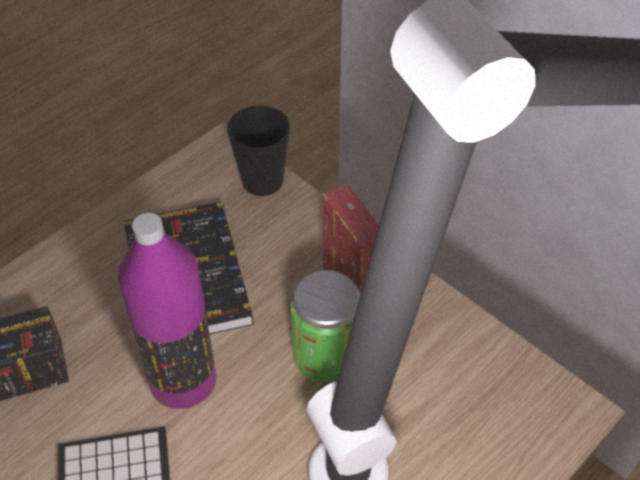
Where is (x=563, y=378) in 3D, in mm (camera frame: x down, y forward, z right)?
(180, 1170, 317)

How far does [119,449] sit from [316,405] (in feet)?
0.913

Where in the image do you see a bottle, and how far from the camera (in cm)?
(167, 315), 98.4 cm

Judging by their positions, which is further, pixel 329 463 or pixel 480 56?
pixel 329 463

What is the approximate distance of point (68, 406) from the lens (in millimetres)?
1145

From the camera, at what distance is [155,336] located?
3.327 feet

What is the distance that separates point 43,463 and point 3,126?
1525mm

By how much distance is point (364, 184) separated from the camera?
1.842 meters

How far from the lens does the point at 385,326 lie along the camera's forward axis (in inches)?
31.64

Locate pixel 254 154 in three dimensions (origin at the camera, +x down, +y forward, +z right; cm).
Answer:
(-12.2, 128.6, -9.4)

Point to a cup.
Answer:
[263,161]

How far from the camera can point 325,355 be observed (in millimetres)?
1109

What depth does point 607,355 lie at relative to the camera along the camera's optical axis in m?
1.588

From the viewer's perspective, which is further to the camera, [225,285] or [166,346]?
[225,285]

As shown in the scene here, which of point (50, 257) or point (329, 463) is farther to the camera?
point (50, 257)

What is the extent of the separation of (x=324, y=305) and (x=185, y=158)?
1.511 feet

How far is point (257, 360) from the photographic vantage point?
1188 mm

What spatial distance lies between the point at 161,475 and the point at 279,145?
0.487m

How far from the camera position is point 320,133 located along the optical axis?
239.2cm
